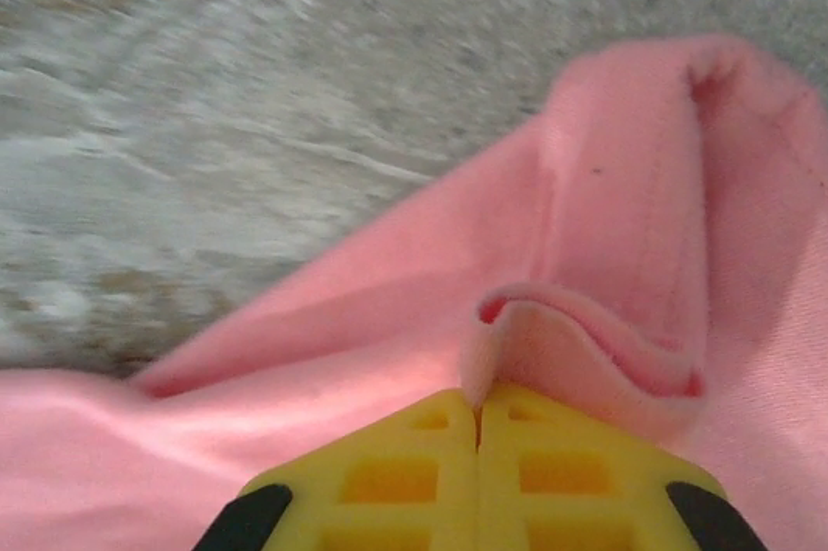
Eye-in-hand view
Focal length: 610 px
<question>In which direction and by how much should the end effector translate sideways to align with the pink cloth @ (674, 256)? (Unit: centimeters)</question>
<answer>right: 3.2 cm</answer>
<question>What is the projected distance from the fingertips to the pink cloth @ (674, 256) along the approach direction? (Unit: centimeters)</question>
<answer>1.5 cm</answer>
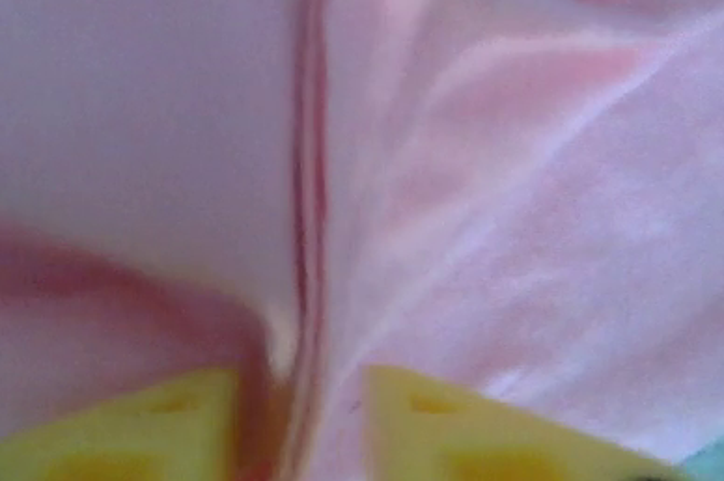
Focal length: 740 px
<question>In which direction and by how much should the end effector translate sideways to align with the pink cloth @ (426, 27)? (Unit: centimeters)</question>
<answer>right: 1.8 cm</answer>
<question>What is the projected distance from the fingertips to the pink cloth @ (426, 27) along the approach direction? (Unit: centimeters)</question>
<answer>3.1 cm</answer>
